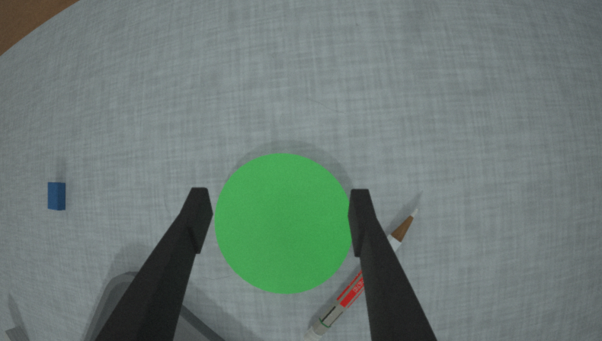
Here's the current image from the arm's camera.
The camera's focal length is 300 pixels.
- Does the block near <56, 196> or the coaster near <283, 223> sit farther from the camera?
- The block is the more distant one.
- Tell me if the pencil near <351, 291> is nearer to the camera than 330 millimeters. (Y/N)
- Y
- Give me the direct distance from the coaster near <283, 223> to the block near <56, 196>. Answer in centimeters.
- roughly 21.8 centimeters
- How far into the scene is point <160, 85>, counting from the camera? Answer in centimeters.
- That's 21.1 centimeters.
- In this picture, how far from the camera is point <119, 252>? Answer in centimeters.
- 21.1 centimeters from the camera.
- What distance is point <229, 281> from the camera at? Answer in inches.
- Approximately 7.6 inches.
